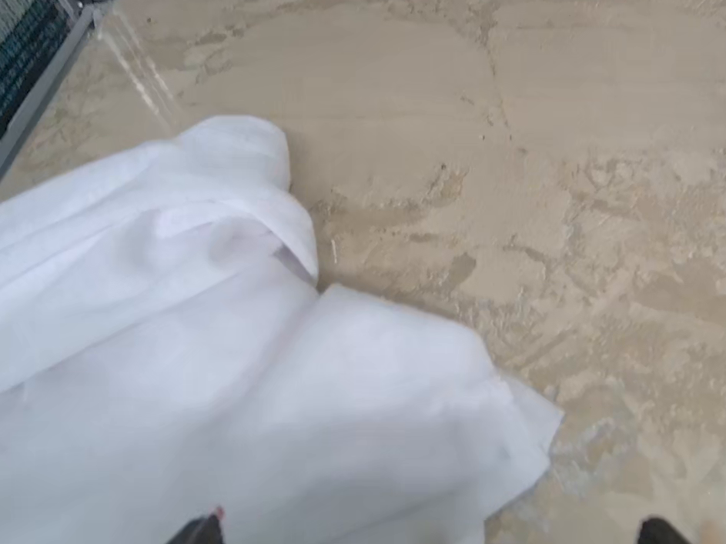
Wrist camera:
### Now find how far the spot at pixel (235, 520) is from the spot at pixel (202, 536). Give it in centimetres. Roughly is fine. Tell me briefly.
I get 5 cm.

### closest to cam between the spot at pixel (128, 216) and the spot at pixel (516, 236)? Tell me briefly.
Should be the spot at pixel (128, 216).

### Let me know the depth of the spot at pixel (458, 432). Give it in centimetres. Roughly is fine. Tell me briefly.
Looks like 15 cm.

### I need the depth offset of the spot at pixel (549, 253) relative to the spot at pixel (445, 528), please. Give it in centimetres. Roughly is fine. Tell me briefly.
Estimated 6 cm.

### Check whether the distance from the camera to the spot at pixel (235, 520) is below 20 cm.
Yes.

